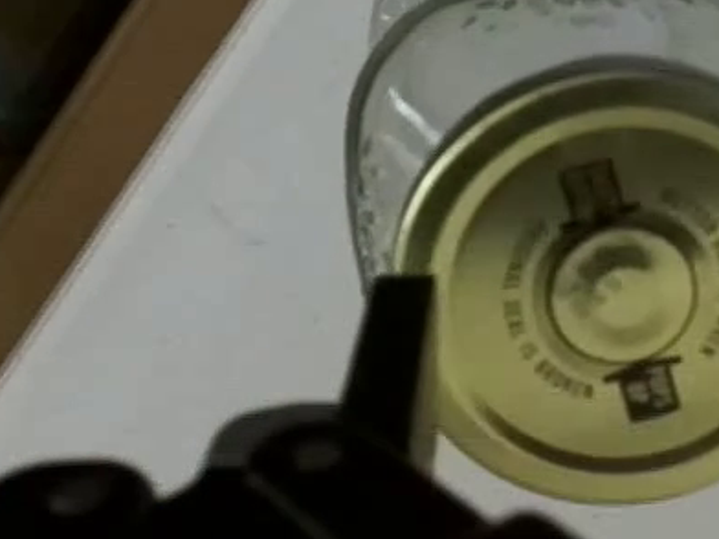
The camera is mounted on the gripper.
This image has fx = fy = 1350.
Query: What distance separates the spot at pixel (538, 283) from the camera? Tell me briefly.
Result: Seen from the camera, the spot at pixel (538, 283) lies at a depth of 0.181 m.
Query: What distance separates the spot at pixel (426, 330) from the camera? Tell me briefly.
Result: Seen from the camera, the spot at pixel (426, 330) lies at a depth of 0.141 m.
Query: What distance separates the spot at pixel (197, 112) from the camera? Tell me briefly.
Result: Seen from the camera, the spot at pixel (197, 112) lies at a depth of 0.368 m.
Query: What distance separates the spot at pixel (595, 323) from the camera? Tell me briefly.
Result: Seen from the camera, the spot at pixel (595, 323) lies at a depth of 0.182 m.
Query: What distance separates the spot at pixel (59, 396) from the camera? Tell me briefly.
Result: Seen from the camera, the spot at pixel (59, 396) lies at a depth of 0.398 m.
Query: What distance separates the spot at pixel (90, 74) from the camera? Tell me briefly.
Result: Seen from the camera, the spot at pixel (90, 74) lies at a depth of 0.400 m.
